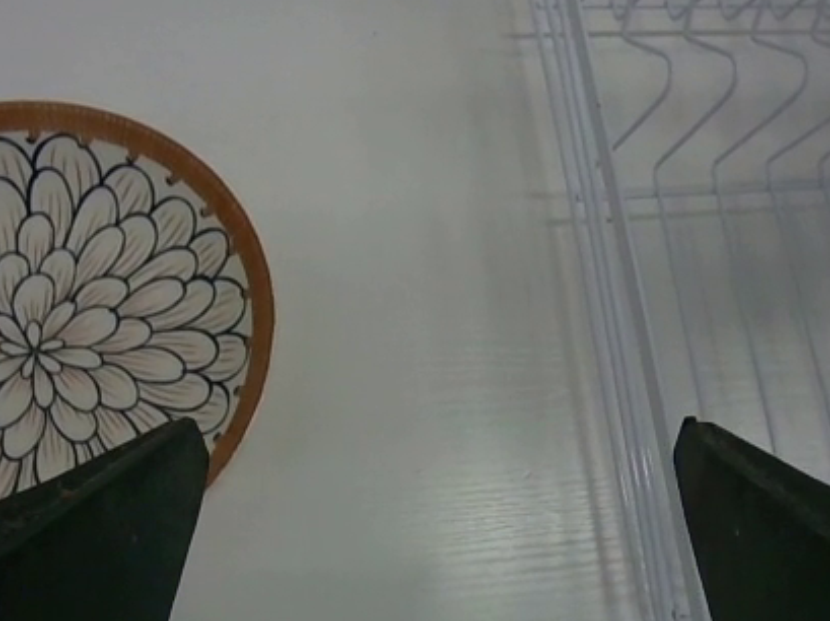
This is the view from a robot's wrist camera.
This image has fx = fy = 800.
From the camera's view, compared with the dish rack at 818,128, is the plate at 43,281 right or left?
Left.

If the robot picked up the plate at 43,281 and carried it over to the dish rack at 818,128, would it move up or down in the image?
Up.

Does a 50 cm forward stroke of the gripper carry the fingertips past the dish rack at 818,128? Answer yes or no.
Yes.

